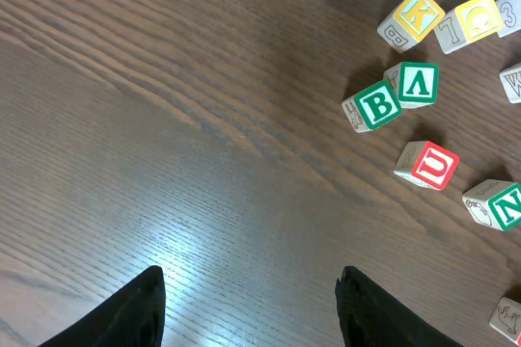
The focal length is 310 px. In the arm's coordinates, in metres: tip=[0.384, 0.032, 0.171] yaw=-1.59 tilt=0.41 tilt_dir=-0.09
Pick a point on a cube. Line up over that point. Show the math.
Cube: pixel (498, 203)
Going straight down, the gripper lands at: (240, 202)
Gap right in the image ≈ 0.205 m
Gap up in the image ≈ 0.005 m
Image right, in the arm's axes = (cos(yaw), sin(yaw)) = (cos(-1.59), sin(-1.59)) = (-0.019, -1.000)
Image up, in the arm's axes = (-sin(yaw), cos(yaw)) = (1.000, -0.019)
Move = gap right × image right + gap up × image up = 0.205 × (-0.019, -1.000) + 0.005 × (1.000, -0.019) = (0.001, -0.205) m
New position = tip + move = (0.384, 0.032) + (0.001, -0.205) = (0.385, -0.173) m
Distance to move = √(0.001² + (-0.205)²) = 0.205 m
Lined up before moving (within 0.02 m)? 0.205 ≥ 0.02, so no
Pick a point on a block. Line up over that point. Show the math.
Block: pixel (426, 163)
Going straight down, the gripper lands at: (240, 202)
Gap right in the image ≈ 0.145 m
Gap up in the image ≈ 0.037 m
Image right, in the arm's axes = (cos(yaw), sin(yaw)) = (cos(-1.59), sin(-1.59)) = (-0.019, -1.000)
Image up, in the arm's axes = (-sin(yaw), cos(yaw)) = (1.000, -0.019)
Move = gap right × image right + gap up × image up = 0.145 × (-0.019, -1.000) + 0.037 × (1.000, -0.019) = (0.034, -0.146) m
New position = tip + move = (0.384, 0.032) + (0.034, -0.146) = (0.418, -0.114) m
Distance to move = √(0.034² + (-0.146)²) = 0.150 m
Lined up before moving (within 0.02 m)? 0.150 ≥ 0.02, so no
